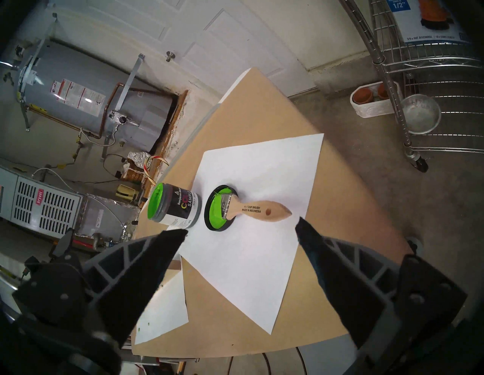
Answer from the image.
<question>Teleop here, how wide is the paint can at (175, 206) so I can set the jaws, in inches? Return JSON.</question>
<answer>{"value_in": 2.7}</answer>
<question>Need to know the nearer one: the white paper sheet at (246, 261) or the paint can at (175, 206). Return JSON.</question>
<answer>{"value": "white paper sheet"}</answer>
